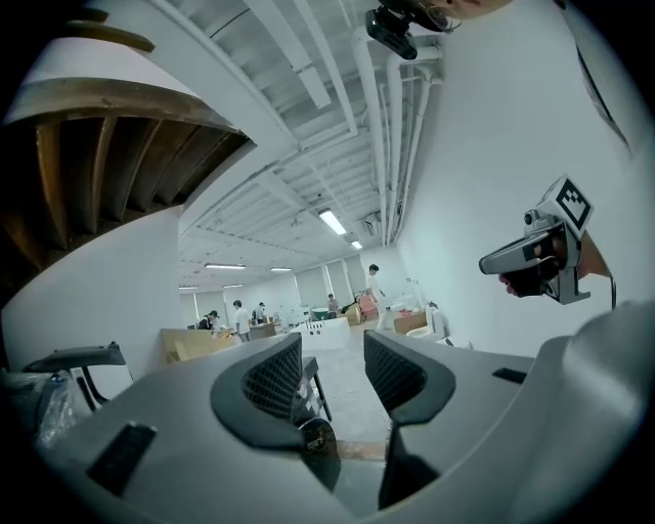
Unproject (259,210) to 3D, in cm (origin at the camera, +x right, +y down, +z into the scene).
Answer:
(-107.1, -74.5, 219.1)

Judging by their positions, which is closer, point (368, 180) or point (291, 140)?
point (291, 140)

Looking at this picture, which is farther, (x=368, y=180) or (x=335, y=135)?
(x=368, y=180)

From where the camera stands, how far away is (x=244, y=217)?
7.342 ft

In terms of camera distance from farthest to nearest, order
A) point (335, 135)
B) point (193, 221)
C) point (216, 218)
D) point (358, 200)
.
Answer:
point (358, 200), point (216, 218), point (193, 221), point (335, 135)

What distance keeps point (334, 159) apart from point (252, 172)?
91.1cm

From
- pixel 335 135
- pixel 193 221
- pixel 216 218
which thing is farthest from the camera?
pixel 216 218

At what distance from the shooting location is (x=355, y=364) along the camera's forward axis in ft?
7.86

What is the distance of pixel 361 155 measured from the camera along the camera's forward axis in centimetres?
158.3

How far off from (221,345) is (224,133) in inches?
64.80

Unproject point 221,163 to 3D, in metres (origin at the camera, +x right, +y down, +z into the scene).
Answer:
(-0.996, -0.885, 1.118)

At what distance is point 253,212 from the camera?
2182 millimetres

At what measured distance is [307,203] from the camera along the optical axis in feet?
7.58

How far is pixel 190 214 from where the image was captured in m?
1.40

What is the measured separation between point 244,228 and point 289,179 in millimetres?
1416

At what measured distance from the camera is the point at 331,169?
1.73 m

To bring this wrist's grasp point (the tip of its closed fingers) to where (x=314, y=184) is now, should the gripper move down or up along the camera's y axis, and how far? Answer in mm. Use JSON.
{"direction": "up", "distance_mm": 1060}

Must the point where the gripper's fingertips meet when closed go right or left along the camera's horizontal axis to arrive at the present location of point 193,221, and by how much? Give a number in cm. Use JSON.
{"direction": "left", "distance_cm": 171.1}

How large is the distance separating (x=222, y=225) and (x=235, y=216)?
0.37 meters

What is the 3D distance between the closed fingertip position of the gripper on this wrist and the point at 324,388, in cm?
260.4

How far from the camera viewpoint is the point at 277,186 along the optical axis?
160.3 centimetres

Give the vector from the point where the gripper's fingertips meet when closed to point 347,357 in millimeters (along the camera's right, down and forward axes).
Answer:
(353, 1916, 2627)

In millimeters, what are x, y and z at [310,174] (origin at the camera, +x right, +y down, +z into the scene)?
(-230, -1044, 1760)

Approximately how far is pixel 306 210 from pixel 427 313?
8.318ft

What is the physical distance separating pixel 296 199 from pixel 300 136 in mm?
944

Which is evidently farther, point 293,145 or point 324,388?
point 324,388

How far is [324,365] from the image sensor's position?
262.7 cm
